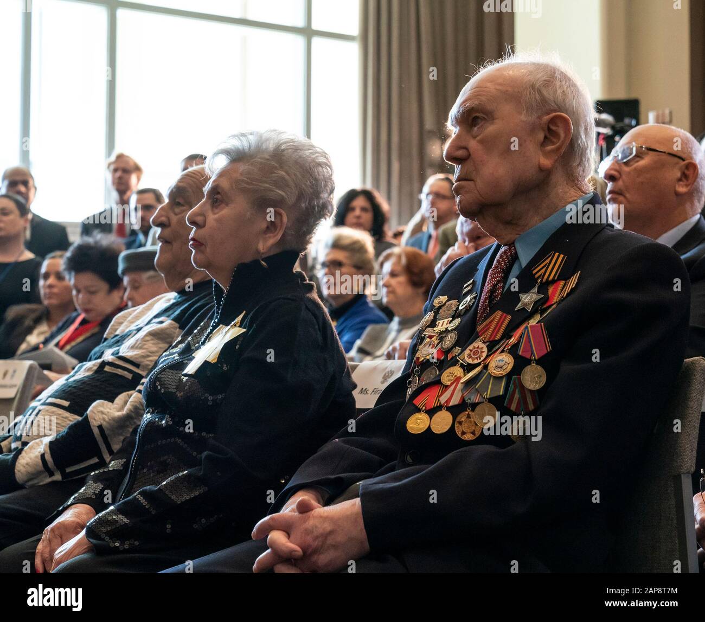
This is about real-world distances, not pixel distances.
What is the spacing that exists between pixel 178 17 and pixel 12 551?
20.3 ft

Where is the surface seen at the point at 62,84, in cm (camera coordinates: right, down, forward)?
(-225, -176, 669)

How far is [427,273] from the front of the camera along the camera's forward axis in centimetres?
368

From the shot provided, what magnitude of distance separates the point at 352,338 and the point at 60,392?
1.74 m

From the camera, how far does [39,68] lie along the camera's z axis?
21.7ft

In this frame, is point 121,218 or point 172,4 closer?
point 121,218

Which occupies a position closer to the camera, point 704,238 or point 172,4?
point 704,238

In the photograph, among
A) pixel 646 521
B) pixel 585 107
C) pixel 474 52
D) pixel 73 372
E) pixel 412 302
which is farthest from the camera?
pixel 474 52

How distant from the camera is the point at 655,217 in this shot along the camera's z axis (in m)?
2.43

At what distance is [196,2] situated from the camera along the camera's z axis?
720cm

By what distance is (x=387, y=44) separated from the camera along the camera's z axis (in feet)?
24.5

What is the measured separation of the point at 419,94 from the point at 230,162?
19.6 feet

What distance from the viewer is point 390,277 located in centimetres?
369

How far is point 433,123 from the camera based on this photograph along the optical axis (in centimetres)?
751

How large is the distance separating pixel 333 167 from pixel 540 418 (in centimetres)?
84

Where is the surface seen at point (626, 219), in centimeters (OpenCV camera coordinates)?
(78, -26, 246)

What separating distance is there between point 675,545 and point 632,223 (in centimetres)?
144

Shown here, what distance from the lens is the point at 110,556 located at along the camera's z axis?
1483 mm

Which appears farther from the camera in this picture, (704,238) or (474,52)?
(474,52)

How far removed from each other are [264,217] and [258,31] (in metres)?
6.11

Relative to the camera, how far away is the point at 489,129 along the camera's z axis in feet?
4.76

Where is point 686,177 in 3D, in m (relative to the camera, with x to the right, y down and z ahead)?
(0.95, -0.38, 2.45)

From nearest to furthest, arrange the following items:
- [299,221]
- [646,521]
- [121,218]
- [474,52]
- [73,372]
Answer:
[646,521] → [299,221] → [73,372] → [121,218] → [474,52]
